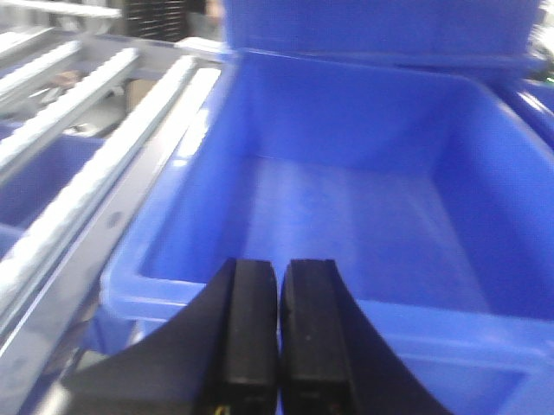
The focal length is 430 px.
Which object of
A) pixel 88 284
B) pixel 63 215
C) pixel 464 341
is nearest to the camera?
pixel 464 341

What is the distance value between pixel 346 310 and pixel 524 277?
0.387 meters

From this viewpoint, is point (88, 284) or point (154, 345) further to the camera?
point (88, 284)

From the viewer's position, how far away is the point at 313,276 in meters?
0.109

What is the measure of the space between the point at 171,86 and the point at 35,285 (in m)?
0.538

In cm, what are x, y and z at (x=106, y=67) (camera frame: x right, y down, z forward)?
(-35.0, -26.4, 95.0)

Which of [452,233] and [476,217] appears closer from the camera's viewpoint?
[476,217]

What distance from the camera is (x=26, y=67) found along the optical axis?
3.038ft

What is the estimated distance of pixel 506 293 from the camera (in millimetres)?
429

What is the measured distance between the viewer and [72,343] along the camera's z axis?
15.11 inches

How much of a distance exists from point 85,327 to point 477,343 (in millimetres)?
336

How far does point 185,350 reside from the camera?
0.248 ft

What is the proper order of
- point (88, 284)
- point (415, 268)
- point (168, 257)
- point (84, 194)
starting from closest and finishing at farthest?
1. point (168, 257)
2. point (88, 284)
3. point (415, 268)
4. point (84, 194)

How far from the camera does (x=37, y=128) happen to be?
72.2cm

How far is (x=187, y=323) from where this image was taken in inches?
3.40

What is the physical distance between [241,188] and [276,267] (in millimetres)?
157

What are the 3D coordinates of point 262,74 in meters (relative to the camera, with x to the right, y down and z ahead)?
(-0.005, -0.160, 0.608)

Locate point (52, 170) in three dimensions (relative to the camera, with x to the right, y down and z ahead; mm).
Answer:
(-512, -41, 1038)

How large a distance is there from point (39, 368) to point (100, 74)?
718 millimetres

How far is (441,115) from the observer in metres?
0.614

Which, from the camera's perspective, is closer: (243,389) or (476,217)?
(243,389)

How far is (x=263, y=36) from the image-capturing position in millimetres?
614

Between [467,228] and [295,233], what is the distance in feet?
0.684
